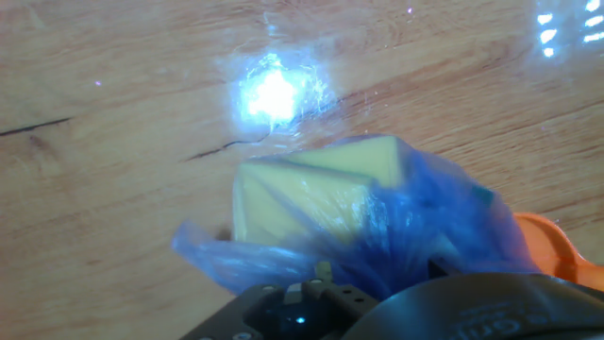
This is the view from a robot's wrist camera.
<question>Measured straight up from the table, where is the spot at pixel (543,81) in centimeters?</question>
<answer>about 0.0 cm</answer>
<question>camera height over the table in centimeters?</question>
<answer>about 38.3 cm</answer>
